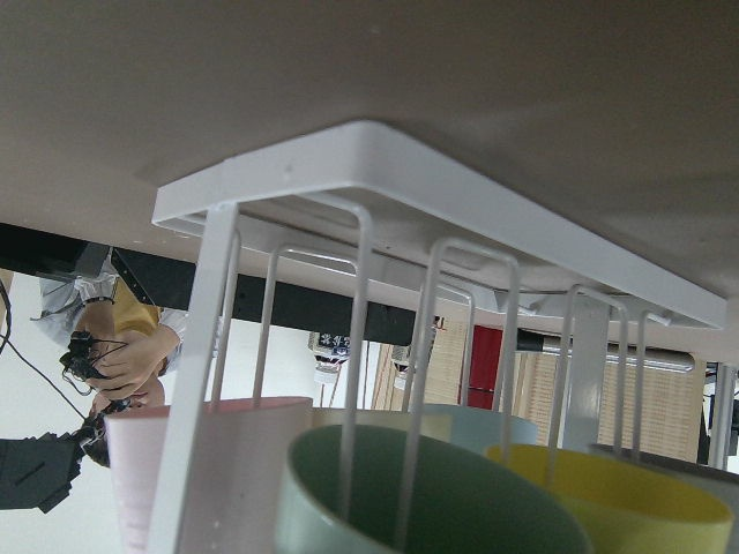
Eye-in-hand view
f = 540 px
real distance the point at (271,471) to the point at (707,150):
15.2cm
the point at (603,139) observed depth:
10.2cm
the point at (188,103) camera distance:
11.8cm
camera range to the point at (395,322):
67.5cm
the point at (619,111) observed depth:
9.1cm
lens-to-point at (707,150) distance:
9.9cm
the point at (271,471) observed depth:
17.9cm
